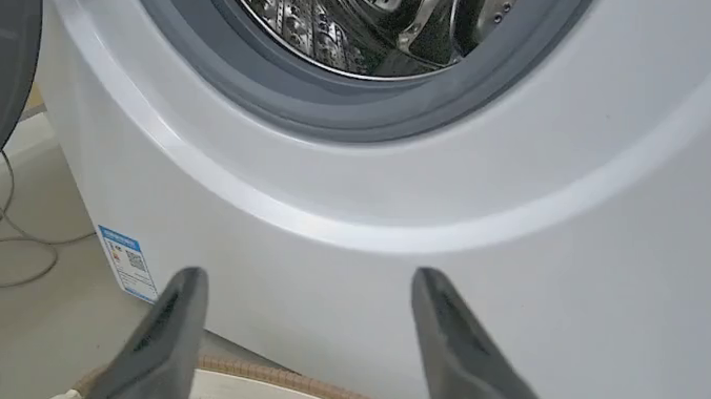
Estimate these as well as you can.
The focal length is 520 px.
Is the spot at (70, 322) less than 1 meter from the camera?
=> Yes
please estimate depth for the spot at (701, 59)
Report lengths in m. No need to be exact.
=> 0.25 meters
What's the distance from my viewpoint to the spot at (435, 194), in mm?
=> 356 millimeters
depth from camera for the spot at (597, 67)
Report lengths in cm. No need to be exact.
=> 28 centimeters
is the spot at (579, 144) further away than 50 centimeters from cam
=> No
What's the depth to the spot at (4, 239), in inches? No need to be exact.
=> 31 inches
